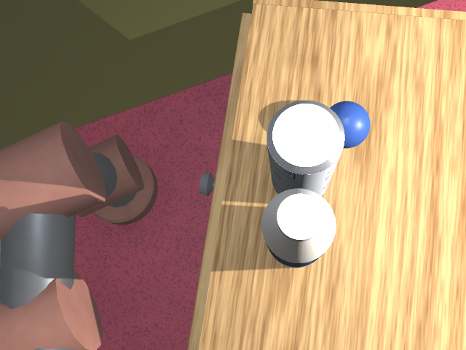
1. Which is further off, the ball at (352, 122) or the bottle at (298, 227)?
1. the bottle
2. the ball
2. the ball
2. What's the camera's distance to the can at (304, 146)?
1. 57.5 cm
2. 33.2 cm
2. 33.2 cm
3. Range to pixel (129, 194)?
1. 112.5 cm
2. 71.8 cm
2. 71.8 cm
4. Give me the range from the camera to pixel (30, 181).
1. 95.7 cm
2. 45.2 cm
2. 45.2 cm
5. What's the camera depth reading for pixel (302, 36)?
1. 11.0 cm
2. 23.3 cm
3. 105.0 cm
4. 49.5 cm
4. 49.5 cm
6. In terms of distance to the camera, which is greater: pixel (451, 5) or pixel (255, 154)?
1. pixel (255, 154)
2. pixel (451, 5)
2. pixel (451, 5)
